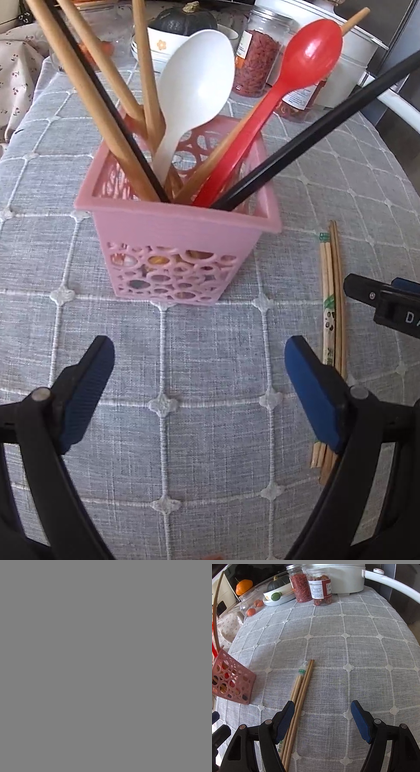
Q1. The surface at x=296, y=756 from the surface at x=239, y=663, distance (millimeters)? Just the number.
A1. 178

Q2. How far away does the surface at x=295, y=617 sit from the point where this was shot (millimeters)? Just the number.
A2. 236

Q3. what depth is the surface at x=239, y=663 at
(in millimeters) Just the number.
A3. 137

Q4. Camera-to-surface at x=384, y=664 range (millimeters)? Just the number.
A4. 136

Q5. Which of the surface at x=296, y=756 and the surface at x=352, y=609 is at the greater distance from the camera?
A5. surface at x=352, y=609

